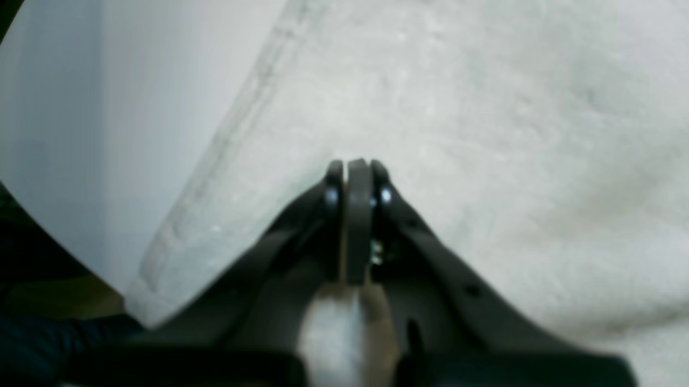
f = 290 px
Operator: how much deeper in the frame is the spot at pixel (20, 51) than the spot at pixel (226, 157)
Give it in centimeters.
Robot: 3.1 cm
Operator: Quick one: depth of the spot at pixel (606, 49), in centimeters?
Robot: 10.3 cm
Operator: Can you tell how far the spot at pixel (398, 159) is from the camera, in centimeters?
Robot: 11.3 cm
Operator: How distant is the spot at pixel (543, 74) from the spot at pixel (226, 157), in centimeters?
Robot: 13.0 cm
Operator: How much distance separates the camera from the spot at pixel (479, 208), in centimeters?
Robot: 10.6 cm
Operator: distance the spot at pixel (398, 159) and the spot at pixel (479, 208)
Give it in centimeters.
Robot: 3.5 cm
